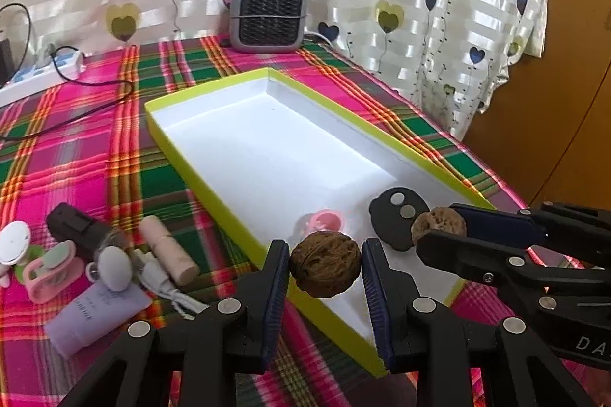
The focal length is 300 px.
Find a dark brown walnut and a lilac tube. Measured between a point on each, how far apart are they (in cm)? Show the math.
Dark brown walnut: at (325, 264), depth ≈ 11.1 cm
Lilac tube: at (95, 316), depth ≈ 11.3 cm
Gap across the image ≈ 12.9 cm
Depth gap = 11.3 - 11.1 = 0.2 cm
Total distance = √(gap across the image² + depth gap²) = √(12.9² + 0.2²) = 12.9 cm
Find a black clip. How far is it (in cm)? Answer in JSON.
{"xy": [76, 230], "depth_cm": 14.2}
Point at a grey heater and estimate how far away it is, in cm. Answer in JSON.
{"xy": [270, 12], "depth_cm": 41.0}
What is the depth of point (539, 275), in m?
0.088
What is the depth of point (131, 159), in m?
0.228
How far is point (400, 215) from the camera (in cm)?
20.7
